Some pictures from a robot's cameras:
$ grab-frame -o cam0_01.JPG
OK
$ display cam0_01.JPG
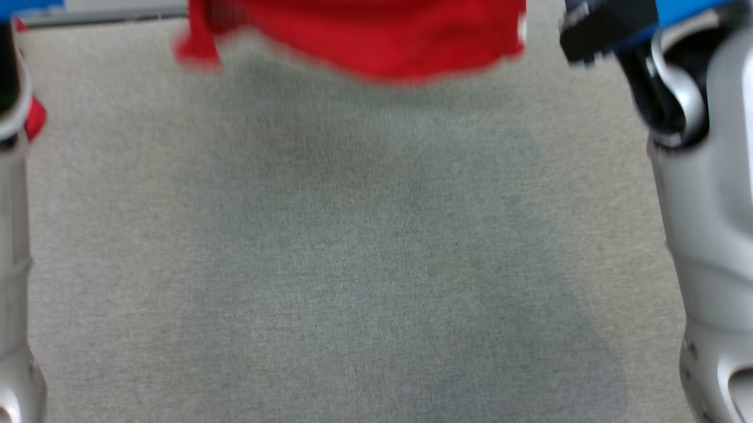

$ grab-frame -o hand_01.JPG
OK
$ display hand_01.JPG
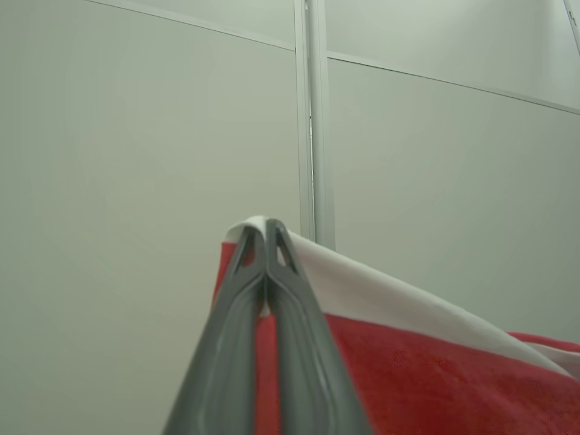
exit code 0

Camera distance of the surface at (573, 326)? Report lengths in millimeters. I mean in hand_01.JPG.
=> 799
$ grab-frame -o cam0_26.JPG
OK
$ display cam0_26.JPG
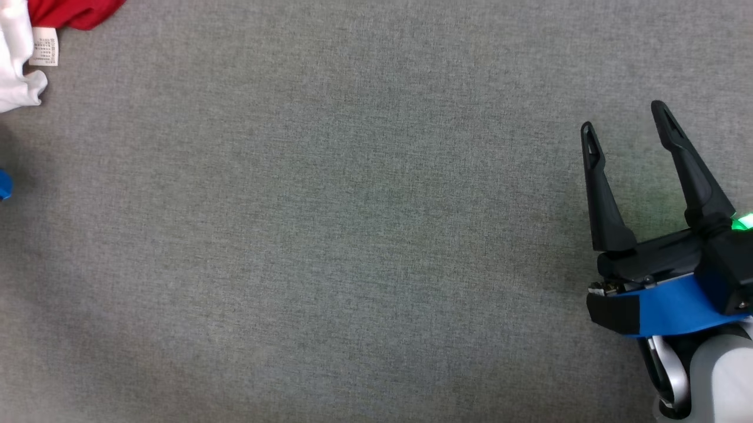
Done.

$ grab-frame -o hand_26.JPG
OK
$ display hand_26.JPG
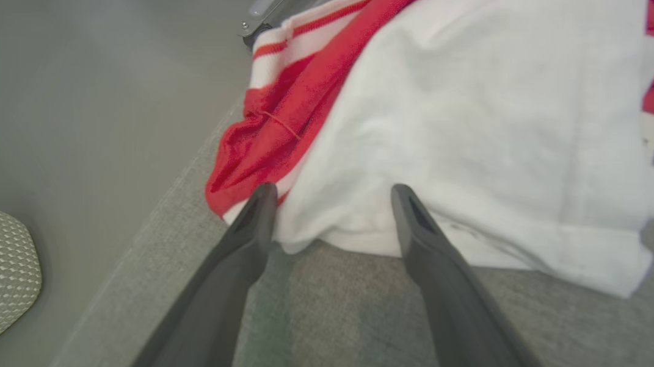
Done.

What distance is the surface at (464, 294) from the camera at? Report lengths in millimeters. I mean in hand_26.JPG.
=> 63
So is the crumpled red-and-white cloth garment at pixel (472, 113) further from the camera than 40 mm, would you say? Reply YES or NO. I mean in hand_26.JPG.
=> YES.
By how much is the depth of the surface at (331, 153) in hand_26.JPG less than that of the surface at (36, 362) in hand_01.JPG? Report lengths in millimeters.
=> 283
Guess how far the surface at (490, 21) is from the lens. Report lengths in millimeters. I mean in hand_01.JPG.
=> 918
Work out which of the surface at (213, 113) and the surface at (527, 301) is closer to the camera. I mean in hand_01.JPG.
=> surface at (213, 113)
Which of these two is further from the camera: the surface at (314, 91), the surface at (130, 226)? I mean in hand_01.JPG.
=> surface at (314, 91)
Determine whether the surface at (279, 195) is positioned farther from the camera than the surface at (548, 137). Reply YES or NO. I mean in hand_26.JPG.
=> YES.
